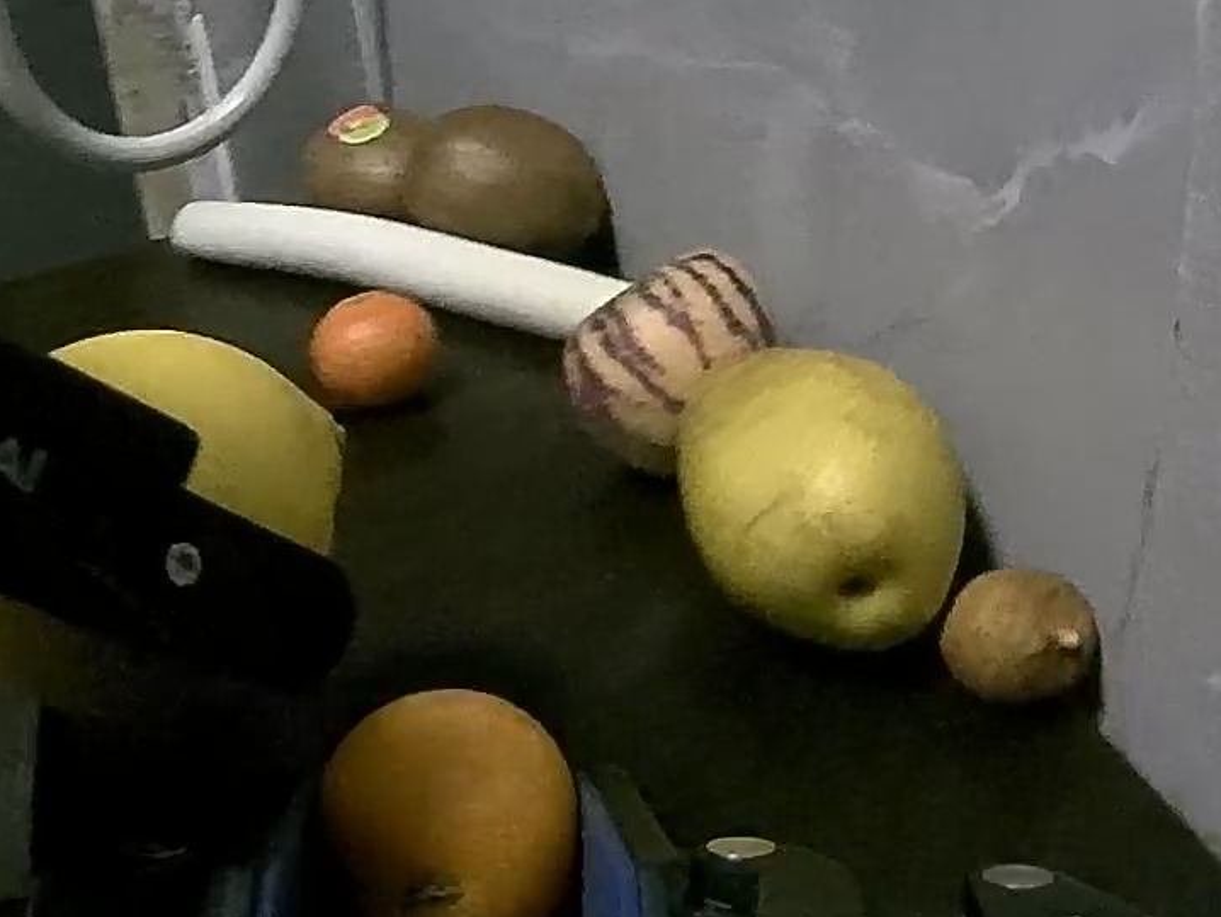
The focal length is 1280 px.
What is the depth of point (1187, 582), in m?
0.188
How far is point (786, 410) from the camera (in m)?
0.226
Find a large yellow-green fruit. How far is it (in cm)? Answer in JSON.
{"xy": [823, 495], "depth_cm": 21.4}
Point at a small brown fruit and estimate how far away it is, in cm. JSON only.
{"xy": [1022, 635], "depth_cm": 21.1}
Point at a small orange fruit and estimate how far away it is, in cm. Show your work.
Position in the image: (369, 351)
Edges: (310, 350), (436, 350)
Apparent size = 436 - 310 = 126 px
True size: about 3.5 cm
Depth = focal length * true size / apparent size = 1280 * 3.5 / 126 = 35.6 cm
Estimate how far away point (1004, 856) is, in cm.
19.5
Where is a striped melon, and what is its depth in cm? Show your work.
Position in the image: (635, 358)
Edges: (593, 437), (733, 262)
Apparent size = sqrt((733 - 593)^2 + (437 - 262)^2) = 224 px
True size: about 5.2 cm
Depth = focal length * true size / apparent size = 1280 * 5.2 / 224 = 29.7 cm
